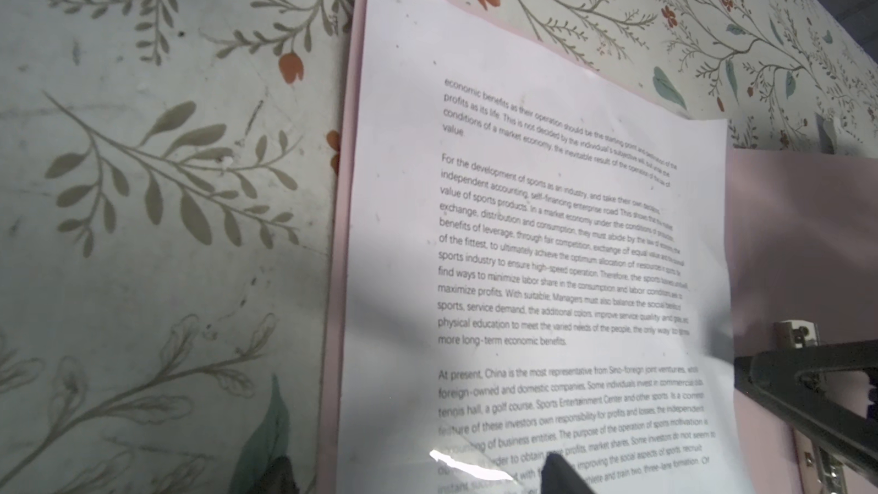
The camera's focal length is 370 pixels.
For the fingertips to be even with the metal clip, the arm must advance 6.6cm.
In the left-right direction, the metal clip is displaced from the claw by 21.7cm right.
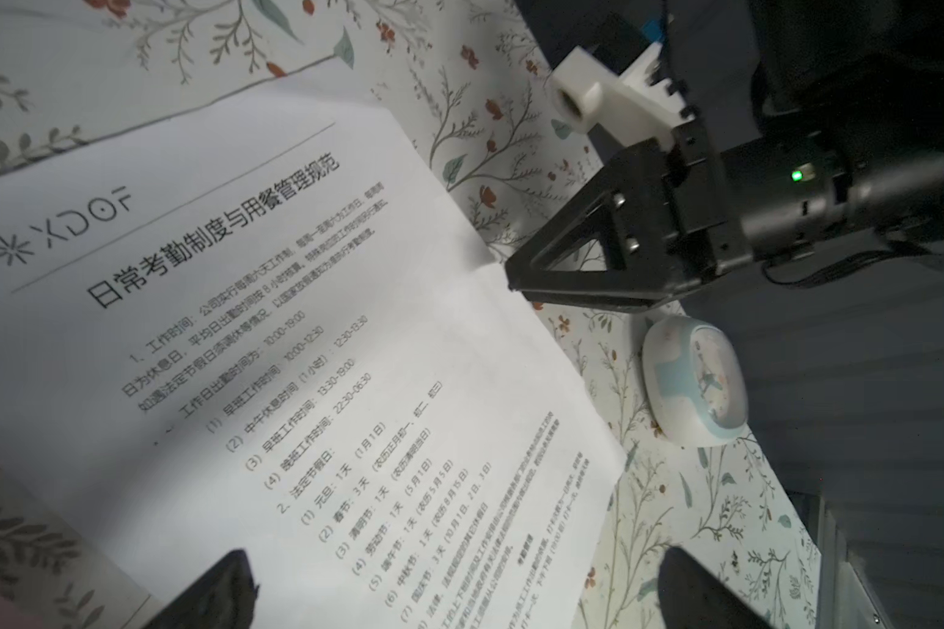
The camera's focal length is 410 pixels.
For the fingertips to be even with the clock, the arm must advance 19.1cm.
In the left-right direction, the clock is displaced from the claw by 18.0cm right.
